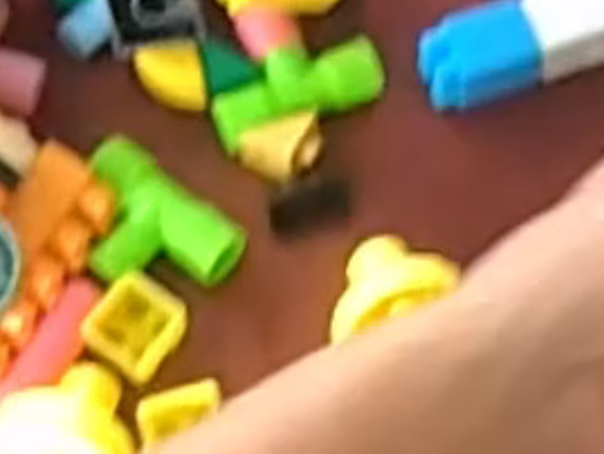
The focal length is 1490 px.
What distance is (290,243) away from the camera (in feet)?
1.622

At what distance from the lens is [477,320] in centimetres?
31.0

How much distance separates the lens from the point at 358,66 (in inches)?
20.09

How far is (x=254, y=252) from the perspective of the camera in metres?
0.492

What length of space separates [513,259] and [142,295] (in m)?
0.180

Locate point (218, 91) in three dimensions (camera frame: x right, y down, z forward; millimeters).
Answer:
(-28, -46, 504)

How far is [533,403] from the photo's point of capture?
0.311 m

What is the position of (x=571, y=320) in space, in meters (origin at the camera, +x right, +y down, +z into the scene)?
(0.056, 0.019, 0.310)

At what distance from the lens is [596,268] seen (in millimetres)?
314

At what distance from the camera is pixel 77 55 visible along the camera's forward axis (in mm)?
520

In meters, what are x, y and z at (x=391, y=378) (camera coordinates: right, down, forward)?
(0.018, 0.031, 0.307)

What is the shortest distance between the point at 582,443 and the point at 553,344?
26 millimetres

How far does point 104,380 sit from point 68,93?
10.7 cm

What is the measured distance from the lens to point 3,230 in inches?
18.18

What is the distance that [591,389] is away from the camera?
31.6cm

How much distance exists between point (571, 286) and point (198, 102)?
22.9 cm
